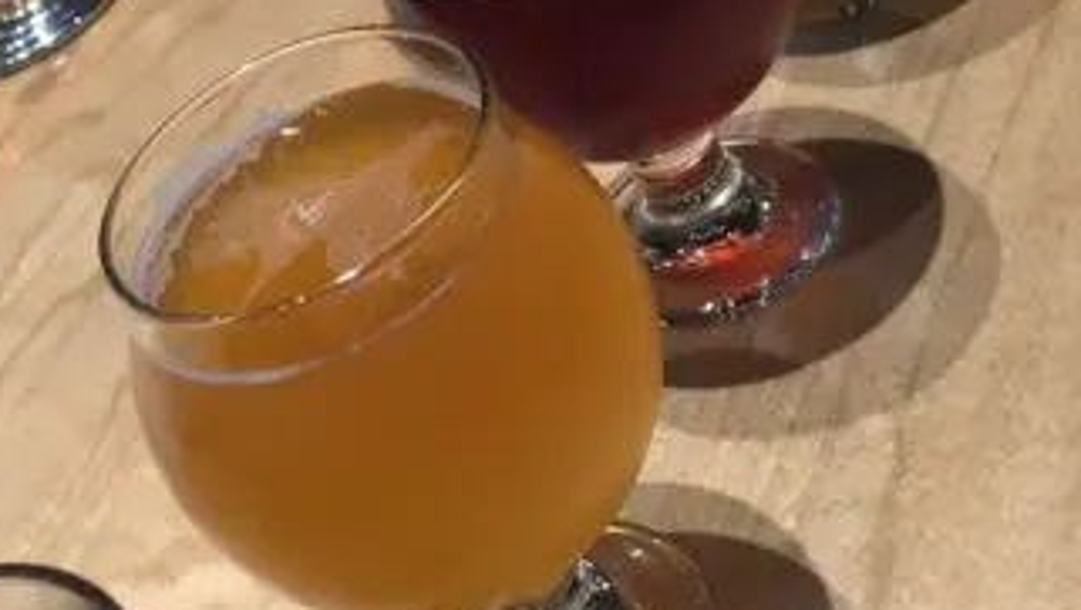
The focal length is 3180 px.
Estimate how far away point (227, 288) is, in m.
0.449
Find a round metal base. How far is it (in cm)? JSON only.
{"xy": [21, 8], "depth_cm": 70.8}
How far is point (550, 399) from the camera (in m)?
0.428
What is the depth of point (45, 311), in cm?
60.2
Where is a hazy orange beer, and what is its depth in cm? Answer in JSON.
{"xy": [385, 328], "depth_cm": 42.2}
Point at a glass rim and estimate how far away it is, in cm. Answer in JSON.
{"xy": [368, 261], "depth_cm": 42.5}
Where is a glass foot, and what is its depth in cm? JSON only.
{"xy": [742, 237], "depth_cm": 54.1}
